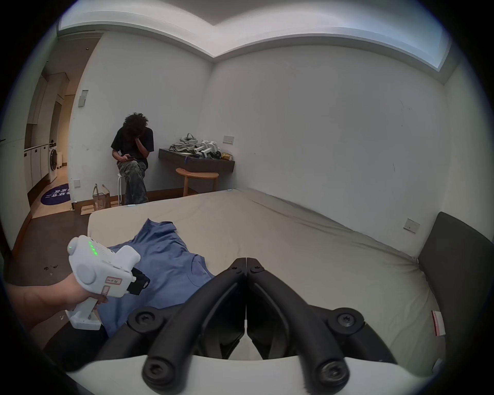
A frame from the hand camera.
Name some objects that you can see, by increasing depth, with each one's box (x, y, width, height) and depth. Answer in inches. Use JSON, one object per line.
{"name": "blue shirt", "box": [98, 219, 116, 118], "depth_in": 15.9}
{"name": "wooden stool", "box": [176, 168, 43, 28], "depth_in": 48.2}
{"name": "dark wall-mounted desk", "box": [158, 148, 77, 26], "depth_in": 52.2}

